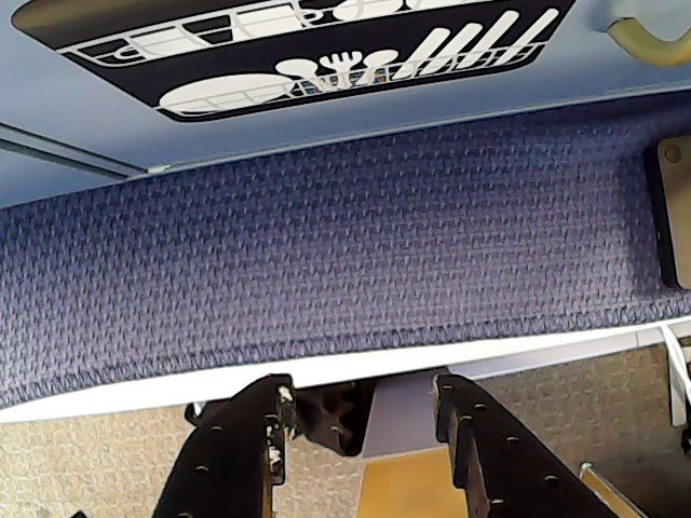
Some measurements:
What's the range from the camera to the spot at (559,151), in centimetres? 26.3
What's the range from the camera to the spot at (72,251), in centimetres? 26.9
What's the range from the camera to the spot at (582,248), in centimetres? 26.7
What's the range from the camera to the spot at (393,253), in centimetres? 26.8
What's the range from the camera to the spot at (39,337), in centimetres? 27.4
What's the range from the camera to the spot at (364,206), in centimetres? 26.6
